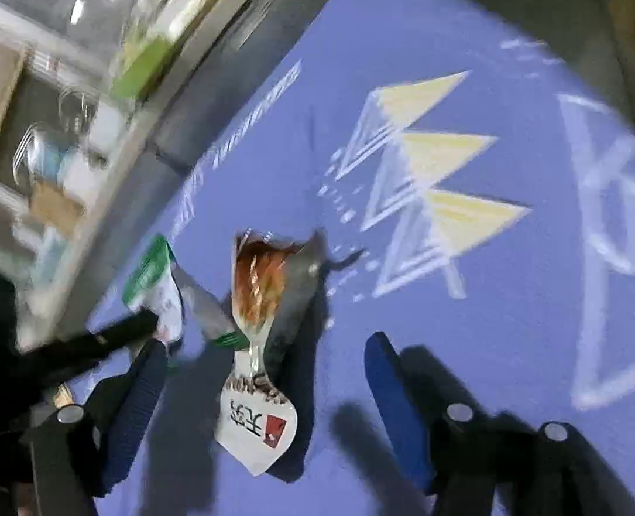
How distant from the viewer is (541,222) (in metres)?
0.101

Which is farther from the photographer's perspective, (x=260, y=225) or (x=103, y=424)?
(x=260, y=225)

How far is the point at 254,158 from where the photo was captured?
324 millimetres

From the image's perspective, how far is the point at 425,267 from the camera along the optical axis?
0.135m

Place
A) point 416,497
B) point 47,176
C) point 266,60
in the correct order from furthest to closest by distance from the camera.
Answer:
1. point 47,176
2. point 266,60
3. point 416,497

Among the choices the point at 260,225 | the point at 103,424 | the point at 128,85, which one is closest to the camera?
the point at 103,424

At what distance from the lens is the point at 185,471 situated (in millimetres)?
199

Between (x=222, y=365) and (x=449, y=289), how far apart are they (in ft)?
0.508

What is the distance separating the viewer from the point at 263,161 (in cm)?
30.7

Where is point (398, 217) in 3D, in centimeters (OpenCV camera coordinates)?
(3.6, -1.8, 15.6)

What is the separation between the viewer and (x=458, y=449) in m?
0.069

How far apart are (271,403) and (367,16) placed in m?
0.302

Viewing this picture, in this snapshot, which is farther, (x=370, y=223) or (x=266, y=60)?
(x=266, y=60)

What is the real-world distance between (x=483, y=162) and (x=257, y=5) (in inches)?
25.03

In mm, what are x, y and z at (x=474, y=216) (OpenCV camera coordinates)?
(59, -15, 125)

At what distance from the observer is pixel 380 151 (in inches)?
7.21

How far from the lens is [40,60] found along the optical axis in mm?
879

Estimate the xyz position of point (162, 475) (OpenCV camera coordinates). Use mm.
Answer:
(-111, 168, 217)

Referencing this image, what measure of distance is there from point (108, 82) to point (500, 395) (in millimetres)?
1405

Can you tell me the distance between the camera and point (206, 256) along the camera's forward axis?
316mm

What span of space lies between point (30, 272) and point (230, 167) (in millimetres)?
1717

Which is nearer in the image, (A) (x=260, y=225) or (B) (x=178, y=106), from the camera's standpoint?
(A) (x=260, y=225)

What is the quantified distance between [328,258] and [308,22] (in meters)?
0.620
